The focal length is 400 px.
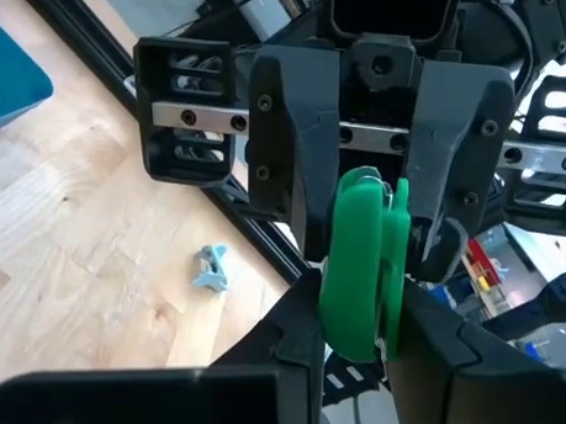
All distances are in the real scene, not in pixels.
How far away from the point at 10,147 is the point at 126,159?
0.426 feet

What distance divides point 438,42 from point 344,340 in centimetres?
12.6

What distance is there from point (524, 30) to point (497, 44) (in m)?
0.014

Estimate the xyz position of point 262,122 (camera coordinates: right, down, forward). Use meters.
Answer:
(-0.007, -0.030, 0.135)

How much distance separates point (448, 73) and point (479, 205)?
0.045 metres

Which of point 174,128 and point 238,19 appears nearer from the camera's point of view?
point 174,128

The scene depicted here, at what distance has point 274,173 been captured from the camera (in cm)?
13.9

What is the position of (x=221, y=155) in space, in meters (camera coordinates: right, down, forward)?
(-0.027, -0.025, 0.178)

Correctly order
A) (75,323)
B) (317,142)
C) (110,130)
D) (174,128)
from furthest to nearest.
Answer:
(110,130) → (75,323) → (174,128) → (317,142)

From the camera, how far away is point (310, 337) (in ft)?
0.224

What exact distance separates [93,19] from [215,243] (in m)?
0.331

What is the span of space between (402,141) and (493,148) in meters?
0.032

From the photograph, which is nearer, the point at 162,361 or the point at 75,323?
the point at 75,323

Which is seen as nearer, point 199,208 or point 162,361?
point 162,361

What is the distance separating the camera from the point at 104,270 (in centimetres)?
35.7

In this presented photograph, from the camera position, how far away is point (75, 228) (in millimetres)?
355

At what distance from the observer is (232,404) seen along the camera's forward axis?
0.036 metres

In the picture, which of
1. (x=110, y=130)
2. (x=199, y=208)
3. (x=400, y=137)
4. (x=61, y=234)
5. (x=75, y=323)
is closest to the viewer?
(x=400, y=137)

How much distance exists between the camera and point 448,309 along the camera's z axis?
7.7cm

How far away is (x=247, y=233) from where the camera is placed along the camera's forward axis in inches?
23.65

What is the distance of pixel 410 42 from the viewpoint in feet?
0.477

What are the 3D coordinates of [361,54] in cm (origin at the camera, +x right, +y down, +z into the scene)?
(2.9, -5.7, 14.2)

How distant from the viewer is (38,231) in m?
0.325
